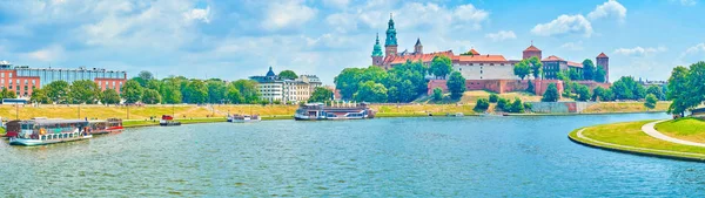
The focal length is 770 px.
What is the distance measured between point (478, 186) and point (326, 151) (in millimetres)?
27814

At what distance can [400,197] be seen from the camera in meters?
48.2

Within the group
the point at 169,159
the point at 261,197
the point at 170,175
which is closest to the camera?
the point at 261,197

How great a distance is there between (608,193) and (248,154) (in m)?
37.4

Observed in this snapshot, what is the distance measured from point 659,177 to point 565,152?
64.9ft

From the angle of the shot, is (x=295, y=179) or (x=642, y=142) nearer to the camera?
(x=295, y=179)

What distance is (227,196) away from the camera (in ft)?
160

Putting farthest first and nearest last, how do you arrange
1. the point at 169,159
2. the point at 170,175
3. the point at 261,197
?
1. the point at 169,159
2. the point at 170,175
3. the point at 261,197

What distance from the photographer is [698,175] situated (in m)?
56.2

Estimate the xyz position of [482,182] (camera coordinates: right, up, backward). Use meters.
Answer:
(9.31, -5.98, -54.84)

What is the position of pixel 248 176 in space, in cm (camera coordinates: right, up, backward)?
(-789, -588, -5806)

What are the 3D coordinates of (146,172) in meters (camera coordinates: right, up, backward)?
(-16.24, -5.83, -60.25)

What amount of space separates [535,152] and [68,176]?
4383cm

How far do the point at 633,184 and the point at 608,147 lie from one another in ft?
78.9

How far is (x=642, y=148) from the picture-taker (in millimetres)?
72625

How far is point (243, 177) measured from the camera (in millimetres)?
57406

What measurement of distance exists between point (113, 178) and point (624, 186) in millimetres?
36593

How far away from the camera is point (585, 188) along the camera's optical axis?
51594mm

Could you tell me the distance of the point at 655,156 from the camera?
67.4 m

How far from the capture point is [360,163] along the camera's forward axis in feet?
219

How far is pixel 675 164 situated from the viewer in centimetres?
6225

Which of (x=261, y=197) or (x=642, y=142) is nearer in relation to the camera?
(x=261, y=197)
